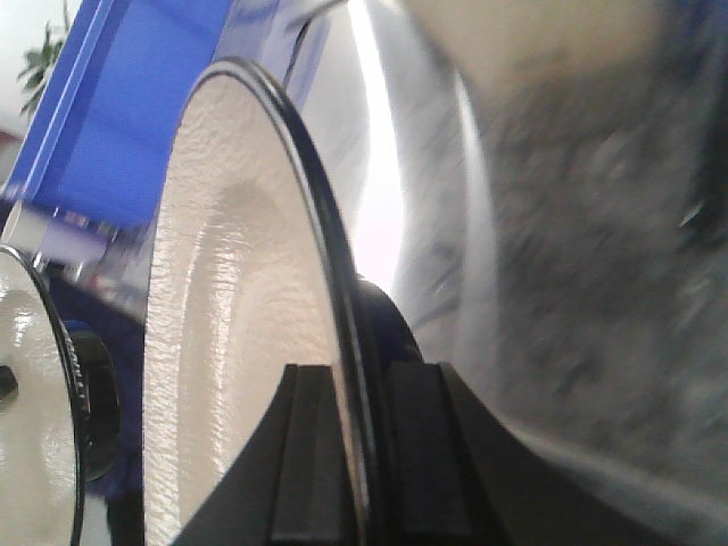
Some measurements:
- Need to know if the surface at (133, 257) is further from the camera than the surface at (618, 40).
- yes
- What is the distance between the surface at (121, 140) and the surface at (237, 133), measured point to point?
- 68.0 centimeters
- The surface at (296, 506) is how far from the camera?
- 7.9 centimeters
